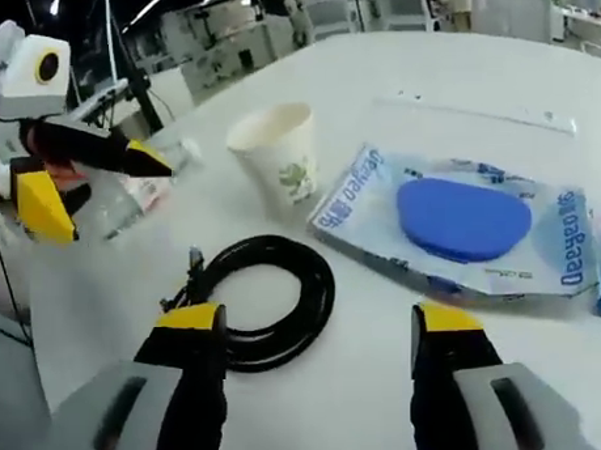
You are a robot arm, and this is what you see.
pixel column 545, row 220 depth estimate (cm) = 14.3
larger camera distance pixel column 407, row 29 or pixel column 274, row 226 = pixel column 407, row 29
range to pixel column 292, row 357 (cm) = 15.0
pixel column 98, row 253 depth (from camera) (cm) = 28.5
which farther pixel column 367, row 175 or pixel column 324, row 157 = pixel column 324, row 157
3D dist pixel column 545, row 220 to pixel column 98, row 253 (cm) = 45.7
